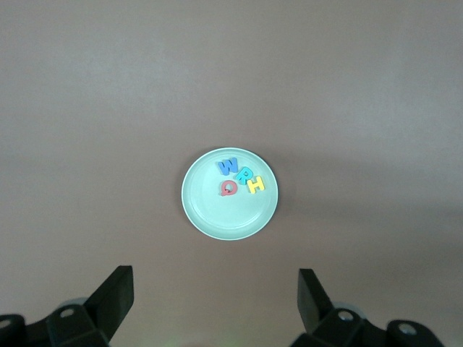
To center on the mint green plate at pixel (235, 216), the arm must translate right.
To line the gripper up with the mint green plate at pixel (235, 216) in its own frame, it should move 1.3 centimetres to the right and 6.4 centimetres down.
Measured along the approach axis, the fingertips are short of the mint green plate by 44.3 centimetres.
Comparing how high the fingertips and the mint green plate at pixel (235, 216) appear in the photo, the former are lower.
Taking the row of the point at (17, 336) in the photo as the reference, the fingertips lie above it.
